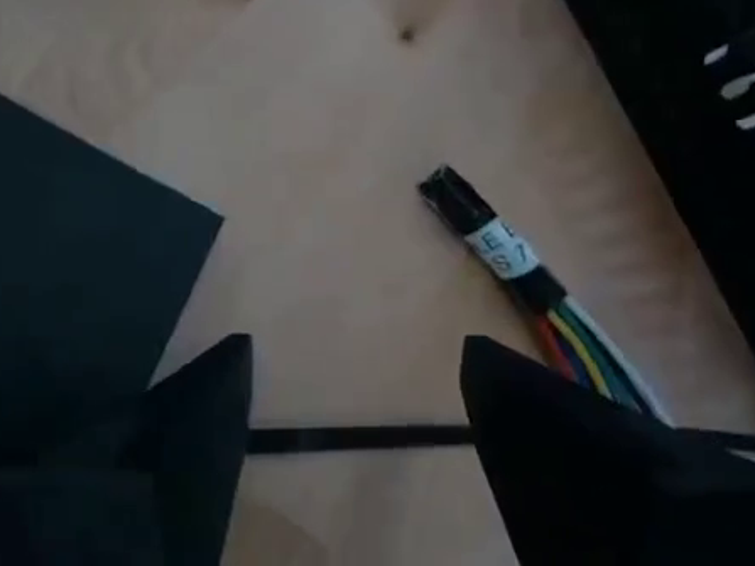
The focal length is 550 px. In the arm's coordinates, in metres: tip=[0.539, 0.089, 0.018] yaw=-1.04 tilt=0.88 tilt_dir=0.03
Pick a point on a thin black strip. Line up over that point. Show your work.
Thin black strip: at (348, 440)
Spot straight below the gripper: (336, 365)
Offset right in the picture ≈ 0.003 m
Offset up in the picture ≈ -0.015 m
Picture right, in the arm's axes = (cos(yaw), sin(yaw)) = (cos(-1.04), sin(-1.04)) = (0.506, -0.862)
Picture up, in the arm's axes = (-sin(yaw), cos(yaw)) = (0.862, 0.506)
Move = offset right × picture right + offset up × picture up = 0.003 × (0.506, -0.862) + (-0.015) × (0.862, 0.506) = (-0.011, -0.010) m
New position = tip + move = (0.539, 0.089) + (-0.011, -0.010) = (0.528, 0.079) m
Distance to move = √((-0.011)² + (-0.010)²) = 0.015 m
Lined up before the move (within 0.02 m)? 0.015 < 0.02, so yes
